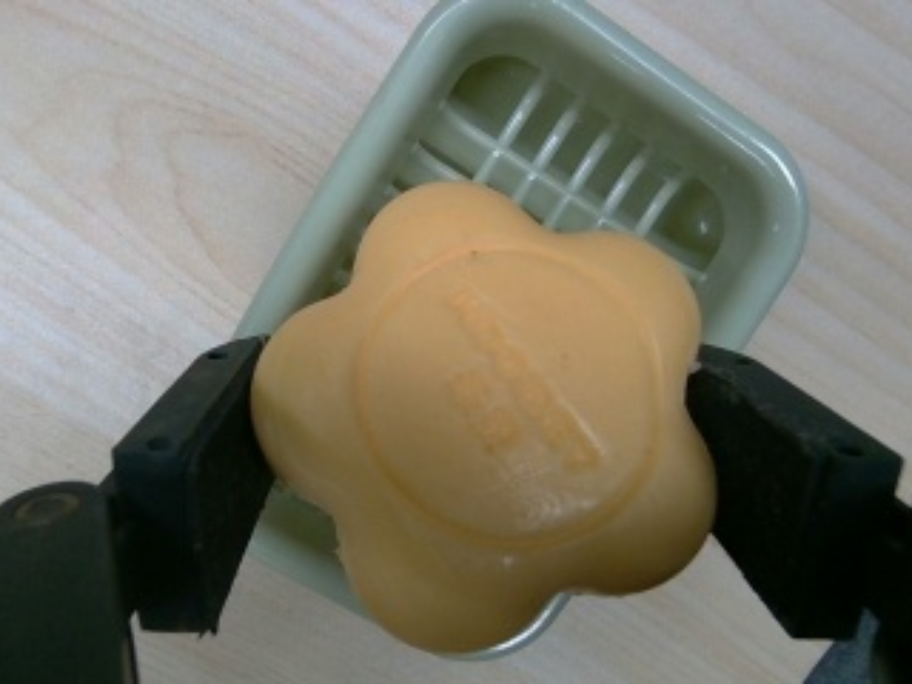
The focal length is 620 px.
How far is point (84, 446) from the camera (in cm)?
15.3
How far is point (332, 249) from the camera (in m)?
0.123
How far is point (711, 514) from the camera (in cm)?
7.8
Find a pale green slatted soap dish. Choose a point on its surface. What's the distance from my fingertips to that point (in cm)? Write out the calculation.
Where the fingertips would meet: pixel (464, 377), depth ≈ 11.2 cm
Pale green slatted soap dish: pixel (531, 106), depth ≈ 13.2 cm
Forward = object depth − fingertip depth = 13.2 − 11.2 = 2.0 cm
Right of the fingertips ≈ 1.6 cm
Down from the fingertips ≈ -5.7 cm
Total distance = √(forward² + right² + down²) = √(2.0² + 1.6² + (-5.7)²) = 6.2 cm
